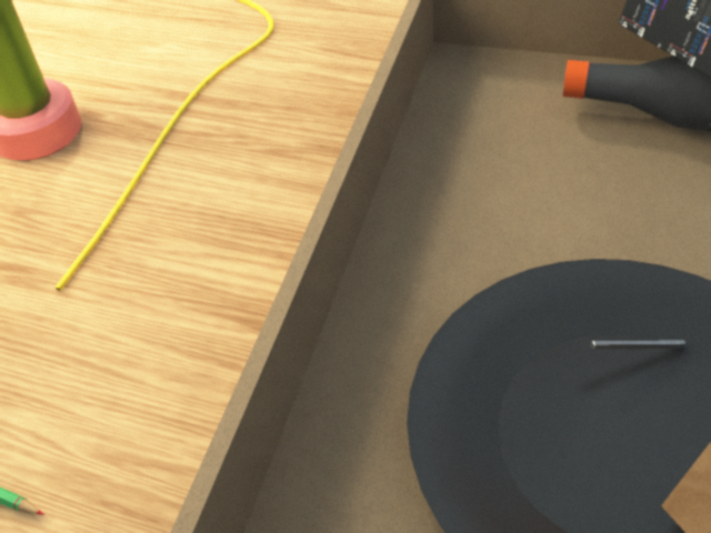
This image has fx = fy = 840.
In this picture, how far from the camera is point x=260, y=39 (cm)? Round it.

The camera sees point x=260, y=39 at a depth of 83 cm.

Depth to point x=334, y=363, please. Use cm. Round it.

In this image, the depth of point x=334, y=363 is roughly 56 cm.

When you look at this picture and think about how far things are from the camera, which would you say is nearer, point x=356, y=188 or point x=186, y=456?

Comparing point x=356, y=188 and point x=186, y=456, the smaller distance from the camera belongs to point x=186, y=456.

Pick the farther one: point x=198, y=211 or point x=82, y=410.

When point x=198, y=211 and point x=82, y=410 are compared by camera distance, the farther is point x=198, y=211.

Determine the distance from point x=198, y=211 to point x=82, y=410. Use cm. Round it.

The distance of point x=198, y=211 from point x=82, y=410 is about 19 cm.

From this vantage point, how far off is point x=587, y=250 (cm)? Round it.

Point x=587, y=250 appears at a camera distance of 61 cm.

